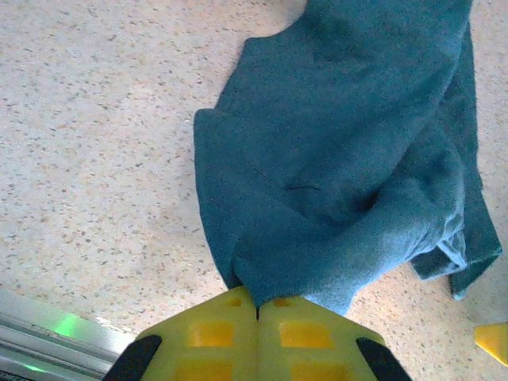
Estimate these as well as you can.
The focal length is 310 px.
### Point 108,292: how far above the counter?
Relative to the counter, the height of point 108,292 is 0 cm.

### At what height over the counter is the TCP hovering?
The fingertips are 20 cm off the counter.

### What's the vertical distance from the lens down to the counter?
The lens's height over the counter is 29 cm.

